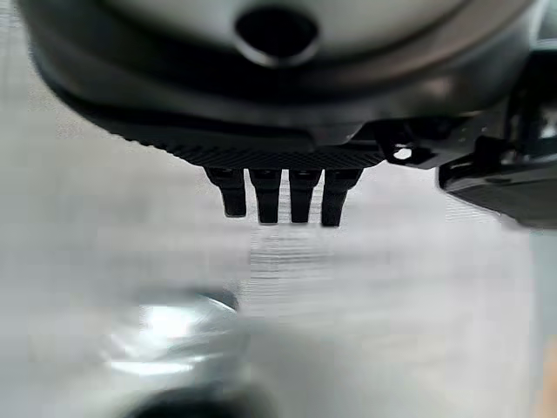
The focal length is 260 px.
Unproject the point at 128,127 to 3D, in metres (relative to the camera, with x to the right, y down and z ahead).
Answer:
(-0.039, -0.022, 0.064)

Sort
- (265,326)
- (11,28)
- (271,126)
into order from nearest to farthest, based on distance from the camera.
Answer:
(271,126)
(11,28)
(265,326)

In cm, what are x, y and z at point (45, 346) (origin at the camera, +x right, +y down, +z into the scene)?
(-22.1, 11.4, 23.5)

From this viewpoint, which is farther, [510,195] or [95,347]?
[95,347]

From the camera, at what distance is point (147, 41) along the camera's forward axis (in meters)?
0.045

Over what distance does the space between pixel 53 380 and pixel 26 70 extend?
0.275m

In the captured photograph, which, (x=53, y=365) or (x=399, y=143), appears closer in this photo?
(x=399, y=143)

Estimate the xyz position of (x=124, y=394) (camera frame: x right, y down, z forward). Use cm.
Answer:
(-16.2, 17.0, 25.6)

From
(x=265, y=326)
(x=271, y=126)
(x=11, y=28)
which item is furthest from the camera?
(x=265, y=326)

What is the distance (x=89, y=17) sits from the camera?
0.042 meters

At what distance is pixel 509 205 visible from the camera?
0.306 ft

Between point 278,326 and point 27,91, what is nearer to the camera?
point 27,91

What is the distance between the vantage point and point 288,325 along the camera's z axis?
0.399m

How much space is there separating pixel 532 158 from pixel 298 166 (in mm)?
62

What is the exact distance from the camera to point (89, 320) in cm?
24.8

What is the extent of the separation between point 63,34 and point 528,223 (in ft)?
0.490

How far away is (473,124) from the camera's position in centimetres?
6.1

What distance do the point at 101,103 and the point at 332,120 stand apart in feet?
0.168

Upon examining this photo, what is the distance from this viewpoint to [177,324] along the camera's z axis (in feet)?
0.936

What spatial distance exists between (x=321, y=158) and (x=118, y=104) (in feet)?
0.168

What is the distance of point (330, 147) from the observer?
0.236 feet

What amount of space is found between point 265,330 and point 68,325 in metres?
0.215

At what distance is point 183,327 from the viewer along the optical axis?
0.288 m
